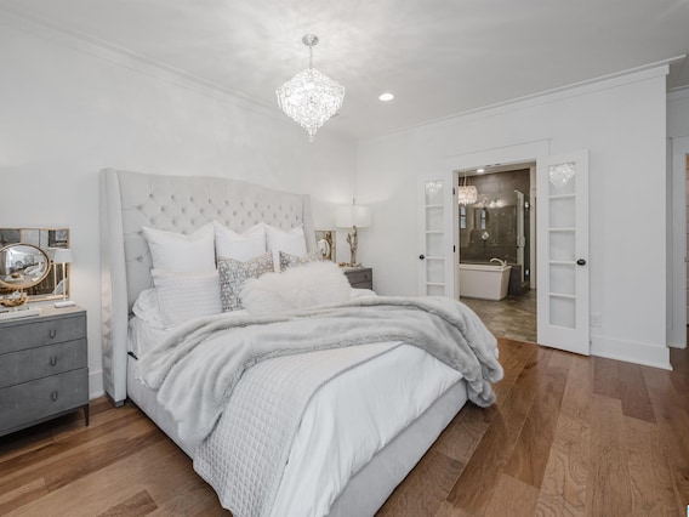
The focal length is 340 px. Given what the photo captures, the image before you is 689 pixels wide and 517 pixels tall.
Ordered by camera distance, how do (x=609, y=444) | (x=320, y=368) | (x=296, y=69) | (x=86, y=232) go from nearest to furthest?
(x=320, y=368)
(x=609, y=444)
(x=86, y=232)
(x=296, y=69)

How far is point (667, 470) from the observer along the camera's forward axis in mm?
1796

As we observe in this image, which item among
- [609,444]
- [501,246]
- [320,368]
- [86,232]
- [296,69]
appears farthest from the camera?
[501,246]

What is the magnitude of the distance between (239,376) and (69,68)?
261cm

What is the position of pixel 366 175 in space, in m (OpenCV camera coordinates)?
(0.32, -1.23, 5.05)

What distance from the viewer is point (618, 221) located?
336 cm

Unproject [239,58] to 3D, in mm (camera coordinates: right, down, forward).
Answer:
(-865, -1631, 2751)

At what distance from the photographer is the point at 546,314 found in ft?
12.2

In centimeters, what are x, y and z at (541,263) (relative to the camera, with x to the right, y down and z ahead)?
(209, 6, 373)

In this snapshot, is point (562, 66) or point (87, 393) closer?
point (87, 393)

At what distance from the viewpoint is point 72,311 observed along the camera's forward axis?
81.2 inches

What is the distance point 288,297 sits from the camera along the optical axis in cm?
232

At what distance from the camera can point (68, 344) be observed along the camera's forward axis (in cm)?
202

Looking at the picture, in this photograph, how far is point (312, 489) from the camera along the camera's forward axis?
109cm

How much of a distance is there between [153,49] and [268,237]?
69.9 inches

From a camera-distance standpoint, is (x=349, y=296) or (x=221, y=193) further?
(x=221, y=193)

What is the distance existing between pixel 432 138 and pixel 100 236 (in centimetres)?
379

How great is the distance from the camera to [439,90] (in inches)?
137

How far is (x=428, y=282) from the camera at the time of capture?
452 centimetres

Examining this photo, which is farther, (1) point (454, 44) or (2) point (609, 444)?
(1) point (454, 44)

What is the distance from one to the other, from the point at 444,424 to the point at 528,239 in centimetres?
638

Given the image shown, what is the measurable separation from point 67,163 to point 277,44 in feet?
5.79

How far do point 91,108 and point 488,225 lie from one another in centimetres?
733
